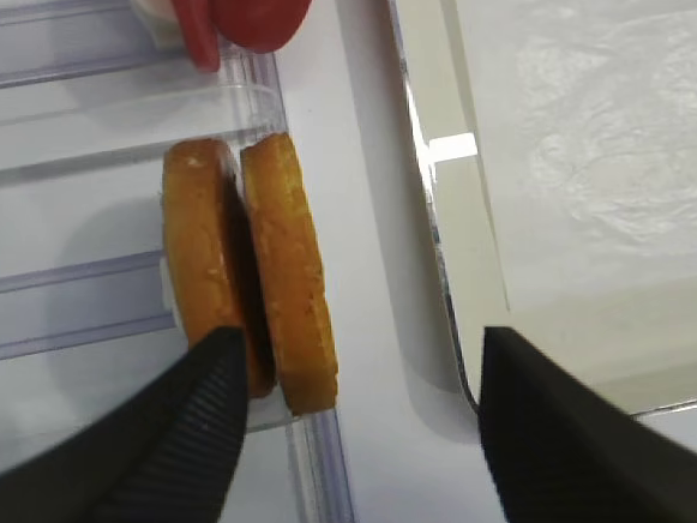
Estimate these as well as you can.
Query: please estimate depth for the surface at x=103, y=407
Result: About 268 mm
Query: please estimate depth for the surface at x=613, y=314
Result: About 276 mm
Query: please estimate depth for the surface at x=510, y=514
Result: About 104 mm
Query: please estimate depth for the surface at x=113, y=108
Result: About 270 mm
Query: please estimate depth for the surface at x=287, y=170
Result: About 179 mm
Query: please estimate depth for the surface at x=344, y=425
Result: About 272 mm
